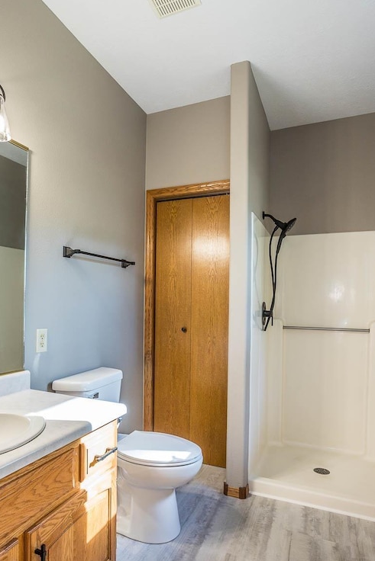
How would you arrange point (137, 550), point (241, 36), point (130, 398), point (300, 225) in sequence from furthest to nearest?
point (300, 225) → point (130, 398) → point (241, 36) → point (137, 550)

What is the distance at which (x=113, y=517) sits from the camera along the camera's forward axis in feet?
4.64

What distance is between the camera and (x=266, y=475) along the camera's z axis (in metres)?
2.43

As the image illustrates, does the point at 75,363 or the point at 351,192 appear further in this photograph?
the point at 351,192

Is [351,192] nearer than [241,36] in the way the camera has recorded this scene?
No

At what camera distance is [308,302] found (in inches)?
121

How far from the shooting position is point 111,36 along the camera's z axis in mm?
2106

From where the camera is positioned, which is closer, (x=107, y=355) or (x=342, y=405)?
(x=107, y=355)

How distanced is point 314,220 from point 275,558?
2337 mm

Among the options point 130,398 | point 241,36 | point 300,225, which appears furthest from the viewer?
point 300,225

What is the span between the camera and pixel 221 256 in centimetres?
274

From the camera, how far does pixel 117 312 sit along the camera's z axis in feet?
7.99

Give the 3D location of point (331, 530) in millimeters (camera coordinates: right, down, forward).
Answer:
(757, 1330, 1927)

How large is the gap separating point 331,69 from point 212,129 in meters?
0.80

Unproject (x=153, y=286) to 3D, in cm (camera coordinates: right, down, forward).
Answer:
(-27, 5, 288)

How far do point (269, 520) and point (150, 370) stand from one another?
127 centimetres

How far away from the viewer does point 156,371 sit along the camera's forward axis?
2853 mm

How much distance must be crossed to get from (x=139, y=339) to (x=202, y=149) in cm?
146

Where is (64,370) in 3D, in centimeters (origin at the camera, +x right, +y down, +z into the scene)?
(-65, 47, 188)

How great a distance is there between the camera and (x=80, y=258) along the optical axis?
204cm

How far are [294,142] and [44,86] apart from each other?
2.07 m

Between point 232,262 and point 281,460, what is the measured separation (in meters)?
1.54

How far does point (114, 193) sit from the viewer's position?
2.44 metres
